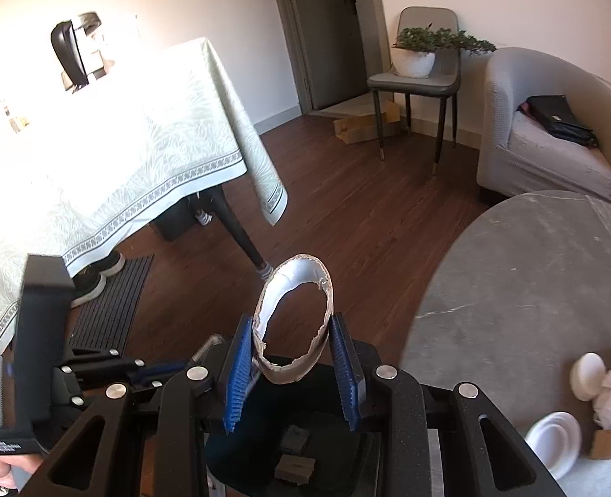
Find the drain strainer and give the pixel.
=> I don't see the drain strainer anywhere in the frame.
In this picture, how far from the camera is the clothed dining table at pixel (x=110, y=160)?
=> 14.2 inches or so.
